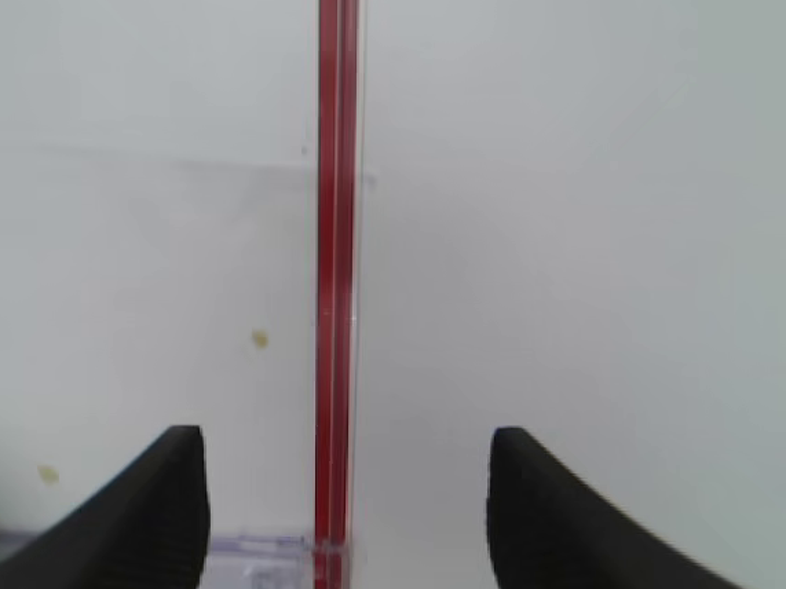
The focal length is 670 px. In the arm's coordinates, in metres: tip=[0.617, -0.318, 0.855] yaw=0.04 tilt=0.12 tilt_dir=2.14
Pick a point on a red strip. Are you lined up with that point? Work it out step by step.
Red strip: pixel (337, 68)
Going straight down, the gripper lands at: (363, 327)
Offset right in the image ≈ -0.008 m
Offset up in the image ≈ 0.073 m
Image right, in the arm's axes = (cos(yaw), sin(yaw)) = (cos(0.04), sin(0.04)) = (0.999, 0.040)
Image up, in the arm's axes = (-sin(yaw), cos(yaw)) = (-0.040, 0.999)
Move = offset right × image right + offset up × image up = -0.008 × (0.999, 0.040) + 0.073 × (-0.040, 0.999) = (-0.011, 0.073) m
Goal = tip + move = (0.617, -0.318) + (-0.011, 0.073) = (0.606, -0.245) m
Distance to move = √((-0.011)² + 0.073²) = 0.074 m
Lined up (within 0.02 m)? 0.074 ≥ 0.02, so no
